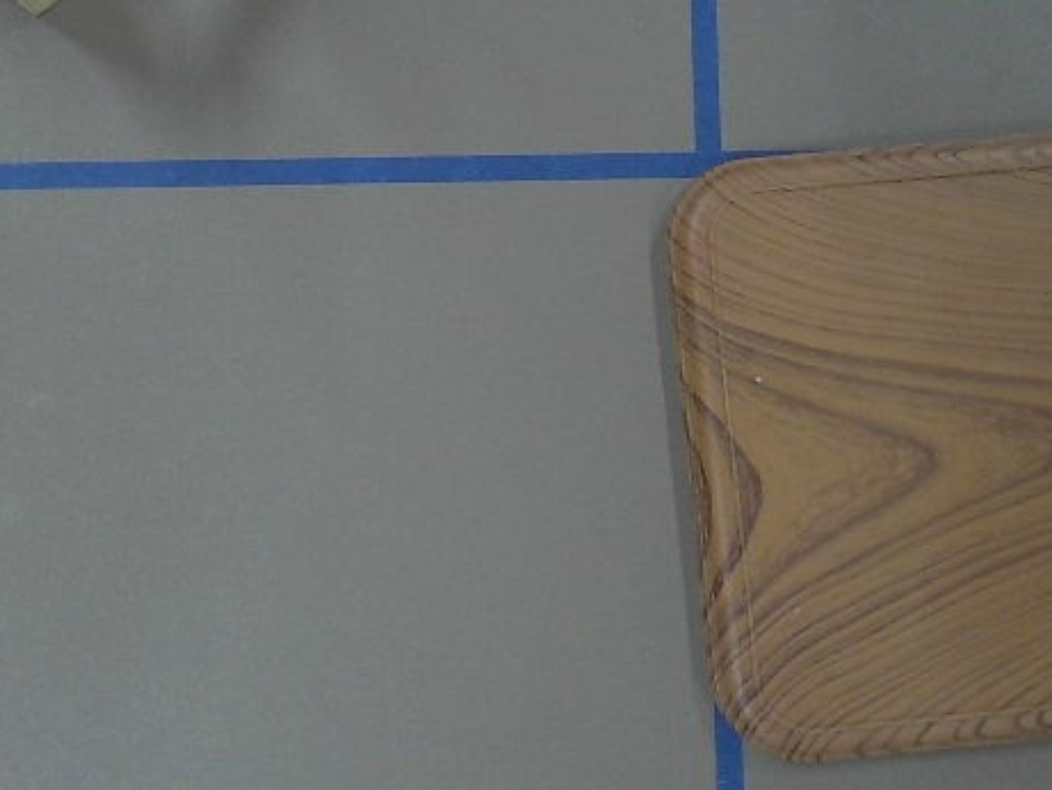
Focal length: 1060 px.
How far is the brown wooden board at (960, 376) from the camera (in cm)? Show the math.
Real size ~ 21.5 cm
Edge pixels: (942, 146), (990, 744)
Size in pixels = sqrt((990 - 942)**2 + (744 - 146)**2) = 600 px
Depth = focal length * real size / size in pixels = 1060 * 21.5 / 600 = 38.0 cm
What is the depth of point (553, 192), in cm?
40.2
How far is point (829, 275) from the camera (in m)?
0.39
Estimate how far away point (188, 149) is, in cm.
40.4
